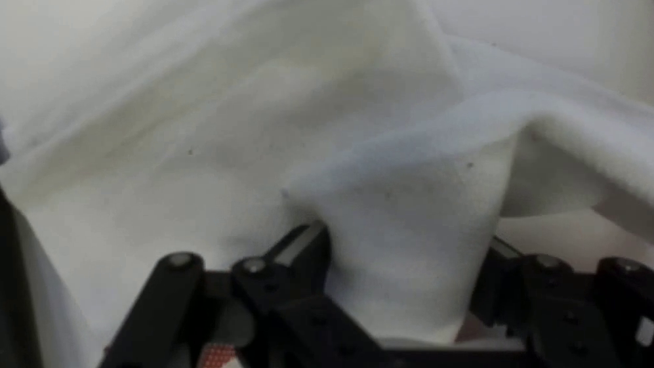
The image puts pixel (31, 235) at a depth of 17 centimetres.
Pixel (279, 210) has a depth from the camera of 16 centimetres.
Pixel (614, 57) has a depth from the camera of 17 centimetres.
Pixel (35, 169) is at a depth of 15 centimetres.
Measured in 3D, the distance from pixel (35, 169) to pixel (443, 317) is 14 centimetres.
Relative to the camera, pixel (632, 46) sits at a depth of 17 centimetres.
